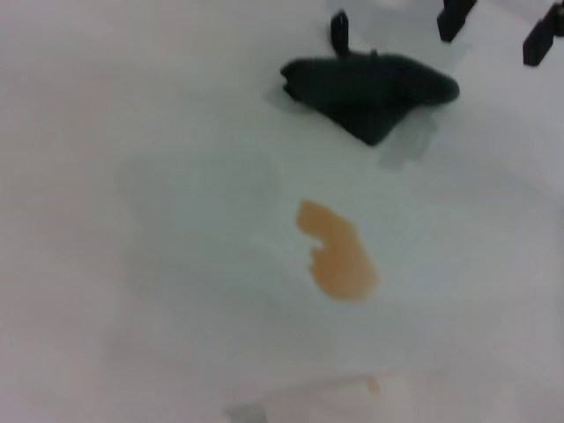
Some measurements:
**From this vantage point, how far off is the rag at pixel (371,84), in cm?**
From where the picture was taken, the rag at pixel (371,84) is about 40.8 centimetres away.

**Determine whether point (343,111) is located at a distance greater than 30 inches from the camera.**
no

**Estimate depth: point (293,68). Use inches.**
From where the picture was taken, point (293,68) is about 15.9 inches away.

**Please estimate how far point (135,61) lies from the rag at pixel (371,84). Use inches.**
The Euclidean distance from point (135,61) to the rag at pixel (371,84) measures 7.1 inches.

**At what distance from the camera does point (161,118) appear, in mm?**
Point (161,118) appears at a camera distance of 385 millimetres.

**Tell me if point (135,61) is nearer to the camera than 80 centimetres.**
yes

